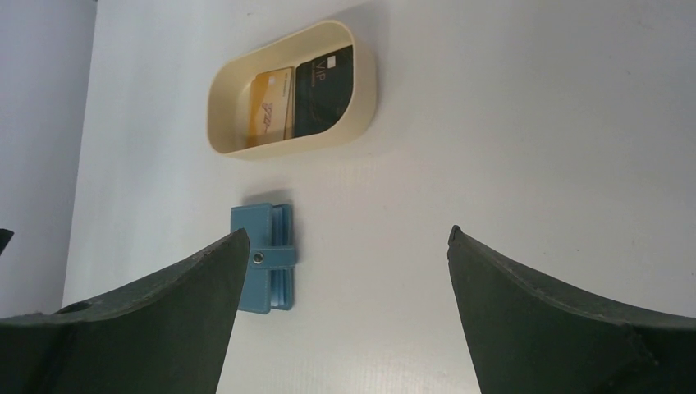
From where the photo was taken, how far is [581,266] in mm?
218

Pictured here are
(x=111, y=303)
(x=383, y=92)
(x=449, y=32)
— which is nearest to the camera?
(x=111, y=303)

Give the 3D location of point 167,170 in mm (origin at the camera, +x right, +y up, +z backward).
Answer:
(-254, 37, -485)

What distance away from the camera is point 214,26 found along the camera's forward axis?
1.485 feet

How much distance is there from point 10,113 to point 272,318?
637 mm

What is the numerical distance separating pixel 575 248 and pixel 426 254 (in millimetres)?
99

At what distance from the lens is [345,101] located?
12.49 inches

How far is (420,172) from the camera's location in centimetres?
28.2

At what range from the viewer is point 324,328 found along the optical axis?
1.045 feet

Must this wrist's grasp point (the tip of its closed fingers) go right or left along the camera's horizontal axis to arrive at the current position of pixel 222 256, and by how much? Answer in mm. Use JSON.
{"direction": "left", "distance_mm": 41}

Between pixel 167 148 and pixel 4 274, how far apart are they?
42.6cm

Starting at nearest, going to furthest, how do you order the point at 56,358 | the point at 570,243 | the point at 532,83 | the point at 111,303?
the point at 56,358, the point at 111,303, the point at 570,243, the point at 532,83

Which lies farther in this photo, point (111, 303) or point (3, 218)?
point (3, 218)

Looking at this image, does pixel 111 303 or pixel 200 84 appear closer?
pixel 111 303

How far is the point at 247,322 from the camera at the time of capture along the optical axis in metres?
0.37

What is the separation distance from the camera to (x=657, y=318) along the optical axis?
0.06 m

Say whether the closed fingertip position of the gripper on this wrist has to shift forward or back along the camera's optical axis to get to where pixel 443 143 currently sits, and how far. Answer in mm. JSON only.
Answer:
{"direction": "forward", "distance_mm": 124}

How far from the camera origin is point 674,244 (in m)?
0.20

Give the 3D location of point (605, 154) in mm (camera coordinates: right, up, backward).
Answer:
(157, 26, -217)

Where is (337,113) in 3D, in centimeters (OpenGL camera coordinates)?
(-1.2, 7.6, -32.1)

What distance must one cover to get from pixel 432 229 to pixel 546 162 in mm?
91

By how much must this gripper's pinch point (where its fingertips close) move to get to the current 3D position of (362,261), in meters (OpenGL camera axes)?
(0.011, -0.038, -0.155)

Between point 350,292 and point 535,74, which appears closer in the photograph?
point 535,74

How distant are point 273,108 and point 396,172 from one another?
0.514ft

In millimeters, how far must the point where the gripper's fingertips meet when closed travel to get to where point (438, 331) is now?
156

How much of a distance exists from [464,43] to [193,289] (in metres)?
0.26

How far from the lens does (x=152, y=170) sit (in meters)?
0.51
